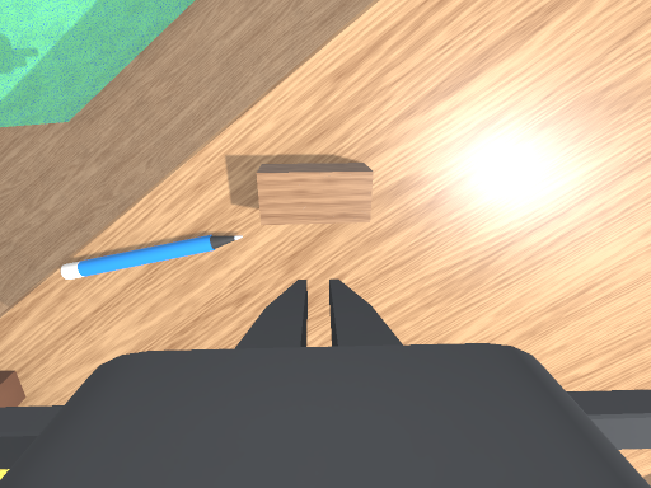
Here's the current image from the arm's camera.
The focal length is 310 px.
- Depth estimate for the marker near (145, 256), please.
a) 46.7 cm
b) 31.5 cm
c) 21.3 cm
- c
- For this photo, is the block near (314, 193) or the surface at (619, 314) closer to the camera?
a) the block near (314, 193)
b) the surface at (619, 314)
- a
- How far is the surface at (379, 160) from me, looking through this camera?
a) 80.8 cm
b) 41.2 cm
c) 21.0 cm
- c
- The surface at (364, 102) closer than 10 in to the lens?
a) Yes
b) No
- a
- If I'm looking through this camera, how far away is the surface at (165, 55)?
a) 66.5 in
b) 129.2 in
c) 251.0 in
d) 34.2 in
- d
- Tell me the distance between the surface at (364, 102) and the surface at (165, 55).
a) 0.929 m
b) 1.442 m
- a
